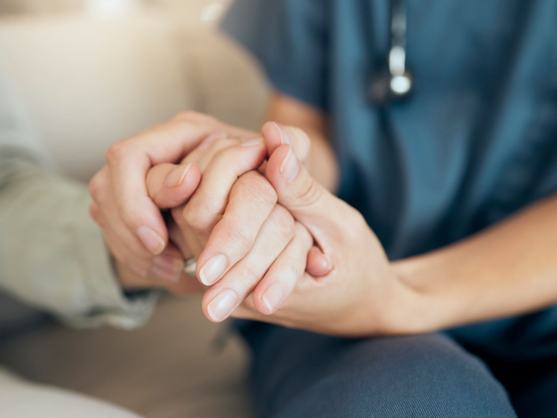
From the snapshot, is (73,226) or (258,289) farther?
(73,226)

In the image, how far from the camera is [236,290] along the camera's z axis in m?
0.25

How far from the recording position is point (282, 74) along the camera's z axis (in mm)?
555

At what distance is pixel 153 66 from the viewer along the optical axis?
2.22 feet

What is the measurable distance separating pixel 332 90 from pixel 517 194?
226 mm

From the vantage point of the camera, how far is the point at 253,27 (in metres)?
0.58

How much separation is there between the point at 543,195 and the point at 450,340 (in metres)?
0.17

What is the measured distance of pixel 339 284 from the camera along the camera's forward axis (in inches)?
11.6

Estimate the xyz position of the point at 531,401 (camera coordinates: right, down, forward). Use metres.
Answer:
(0.22, 0.17, 0.38)

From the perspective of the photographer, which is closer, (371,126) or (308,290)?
(308,290)

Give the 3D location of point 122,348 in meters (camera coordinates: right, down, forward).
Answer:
(-0.20, 0.17, 0.57)

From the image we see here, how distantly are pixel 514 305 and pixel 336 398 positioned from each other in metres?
0.19

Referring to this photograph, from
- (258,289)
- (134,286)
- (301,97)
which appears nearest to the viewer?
(258,289)

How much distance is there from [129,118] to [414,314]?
483 millimetres

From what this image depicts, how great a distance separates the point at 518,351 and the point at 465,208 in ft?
0.48

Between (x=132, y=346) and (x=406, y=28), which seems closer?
(x=406, y=28)

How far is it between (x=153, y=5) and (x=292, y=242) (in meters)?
0.97

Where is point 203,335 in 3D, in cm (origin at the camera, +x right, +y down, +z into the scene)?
(-10, 17, 59)

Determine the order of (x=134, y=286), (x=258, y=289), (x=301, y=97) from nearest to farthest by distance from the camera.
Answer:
(x=258, y=289) < (x=134, y=286) < (x=301, y=97)

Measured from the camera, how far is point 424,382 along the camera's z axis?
0.29 meters

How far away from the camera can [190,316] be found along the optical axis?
0.62m

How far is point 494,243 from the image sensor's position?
0.40 metres

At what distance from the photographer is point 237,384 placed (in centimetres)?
52
